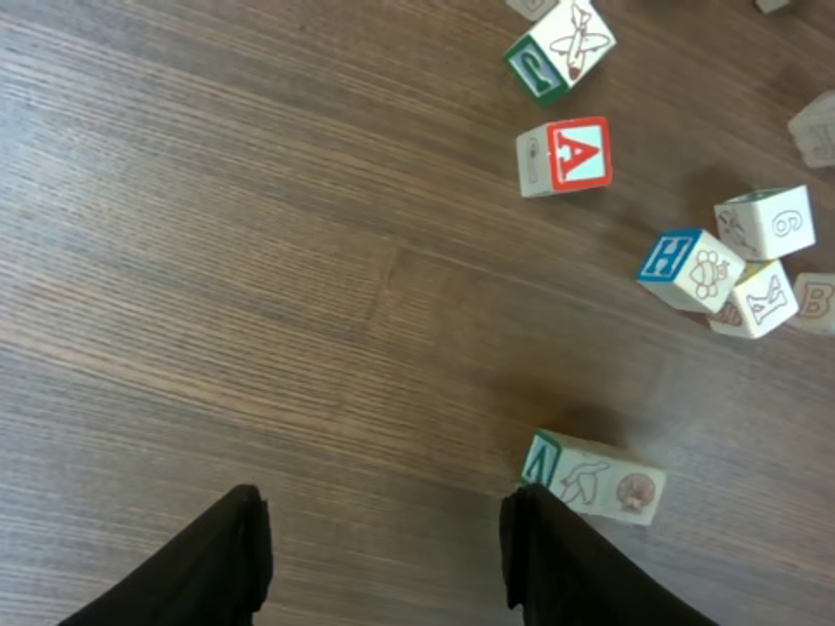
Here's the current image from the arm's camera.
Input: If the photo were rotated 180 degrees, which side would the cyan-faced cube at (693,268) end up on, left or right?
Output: left
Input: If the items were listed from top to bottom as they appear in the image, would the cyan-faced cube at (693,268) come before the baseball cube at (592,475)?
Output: yes
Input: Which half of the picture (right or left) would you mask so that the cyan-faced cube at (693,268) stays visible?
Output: left
